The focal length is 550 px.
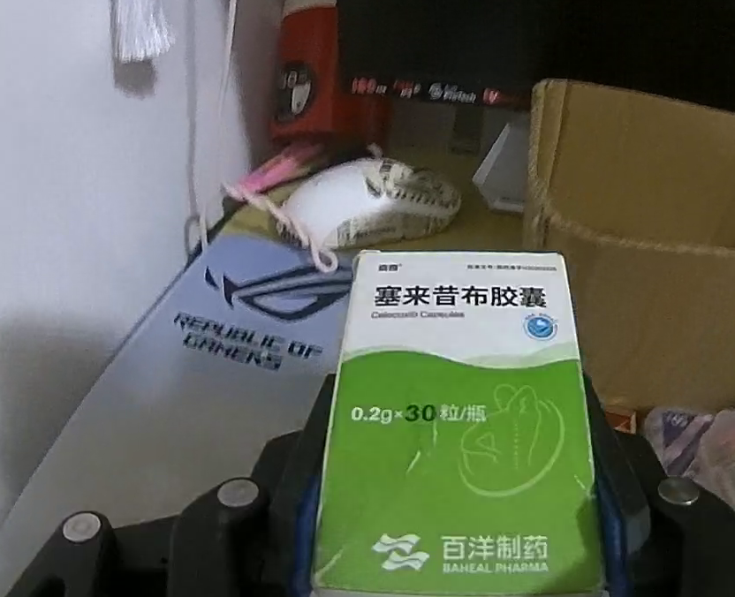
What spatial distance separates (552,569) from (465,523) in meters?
0.015

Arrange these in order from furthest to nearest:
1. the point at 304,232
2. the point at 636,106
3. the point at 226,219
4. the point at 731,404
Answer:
the point at 226,219 > the point at 304,232 > the point at 636,106 > the point at 731,404

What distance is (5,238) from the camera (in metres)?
0.224

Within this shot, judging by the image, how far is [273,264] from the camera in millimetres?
326

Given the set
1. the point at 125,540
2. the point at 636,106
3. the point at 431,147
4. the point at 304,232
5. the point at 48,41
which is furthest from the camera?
the point at 431,147

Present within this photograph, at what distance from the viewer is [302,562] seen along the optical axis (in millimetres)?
74

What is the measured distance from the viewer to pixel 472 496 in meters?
0.081

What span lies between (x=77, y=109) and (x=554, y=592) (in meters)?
0.297

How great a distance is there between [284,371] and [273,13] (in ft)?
1.061

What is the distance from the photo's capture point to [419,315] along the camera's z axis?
0.107m

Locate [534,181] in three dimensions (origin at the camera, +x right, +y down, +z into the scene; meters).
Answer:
(0.060, -0.043, 0.189)

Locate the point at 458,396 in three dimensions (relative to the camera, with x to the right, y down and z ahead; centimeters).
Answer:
(1.6, 1.7, 9.4)

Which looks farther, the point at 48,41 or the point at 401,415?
the point at 48,41

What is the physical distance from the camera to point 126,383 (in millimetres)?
257

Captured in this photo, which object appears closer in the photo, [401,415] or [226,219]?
[401,415]

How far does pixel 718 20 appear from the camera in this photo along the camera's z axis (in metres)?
0.214

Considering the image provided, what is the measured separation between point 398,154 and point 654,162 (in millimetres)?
221

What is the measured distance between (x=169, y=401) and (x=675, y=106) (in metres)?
0.306

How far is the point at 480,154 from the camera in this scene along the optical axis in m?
0.441

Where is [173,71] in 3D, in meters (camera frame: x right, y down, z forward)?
(-0.134, -0.146, 0.325)

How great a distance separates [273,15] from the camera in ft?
1.385

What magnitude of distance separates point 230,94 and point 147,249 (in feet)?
0.472
